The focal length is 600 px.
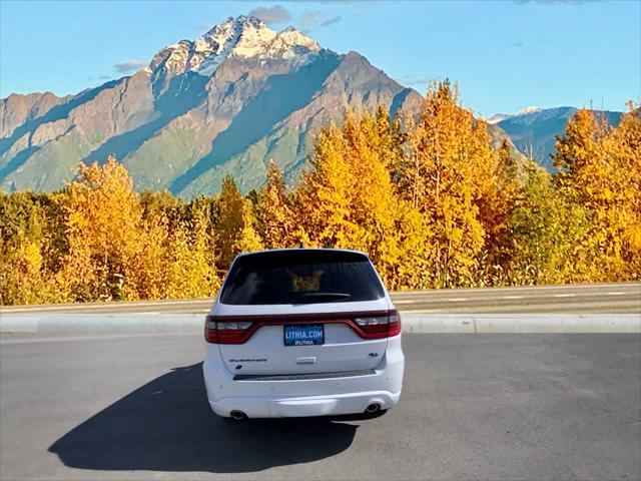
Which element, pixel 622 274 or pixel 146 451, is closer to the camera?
pixel 146 451

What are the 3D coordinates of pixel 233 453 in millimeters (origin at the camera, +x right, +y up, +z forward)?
(-748, -1837, 5207)

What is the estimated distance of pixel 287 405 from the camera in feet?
15.7

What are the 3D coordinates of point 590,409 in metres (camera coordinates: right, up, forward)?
(2.79, -1.74, 6.23)

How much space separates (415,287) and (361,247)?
4.16m

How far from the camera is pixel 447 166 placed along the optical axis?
3362 centimetres

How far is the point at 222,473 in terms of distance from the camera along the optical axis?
15.7 feet

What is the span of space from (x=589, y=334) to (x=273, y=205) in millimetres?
28206

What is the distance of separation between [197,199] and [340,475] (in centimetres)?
7370

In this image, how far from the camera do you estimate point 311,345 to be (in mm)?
4863

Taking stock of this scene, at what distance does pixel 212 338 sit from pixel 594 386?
4730mm

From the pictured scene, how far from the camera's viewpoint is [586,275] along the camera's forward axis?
91.6 ft

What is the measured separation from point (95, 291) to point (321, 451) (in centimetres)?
2804

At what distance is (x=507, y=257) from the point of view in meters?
33.8

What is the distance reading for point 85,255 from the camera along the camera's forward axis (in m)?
36.7

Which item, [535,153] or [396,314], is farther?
[535,153]

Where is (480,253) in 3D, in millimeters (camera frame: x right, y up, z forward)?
(9211, -722, 34781)

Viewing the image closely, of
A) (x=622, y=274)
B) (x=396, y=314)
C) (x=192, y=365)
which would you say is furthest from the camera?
(x=622, y=274)

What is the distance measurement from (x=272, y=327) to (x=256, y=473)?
1.16 metres

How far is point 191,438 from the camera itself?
5586 millimetres

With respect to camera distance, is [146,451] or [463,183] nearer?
[146,451]

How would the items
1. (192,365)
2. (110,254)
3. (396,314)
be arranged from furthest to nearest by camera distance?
(110,254) → (192,365) → (396,314)

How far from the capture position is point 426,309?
56.4 feet
